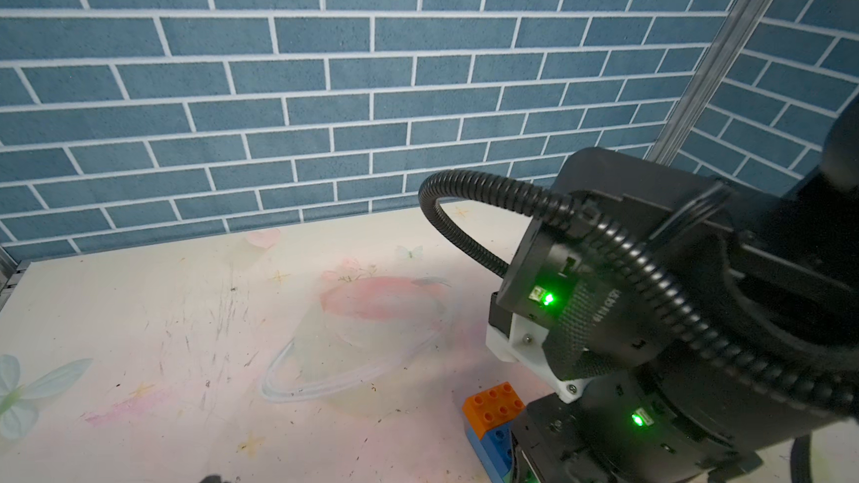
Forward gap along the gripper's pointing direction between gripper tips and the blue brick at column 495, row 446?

12.5 centimeters

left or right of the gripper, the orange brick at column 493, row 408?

Right

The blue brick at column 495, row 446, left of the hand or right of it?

Right

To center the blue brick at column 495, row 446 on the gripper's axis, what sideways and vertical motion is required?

Right: 8.7 centimeters / down: 14.1 centimeters

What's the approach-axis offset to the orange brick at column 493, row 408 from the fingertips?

15.4 centimeters

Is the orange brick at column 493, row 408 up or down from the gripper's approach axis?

Down

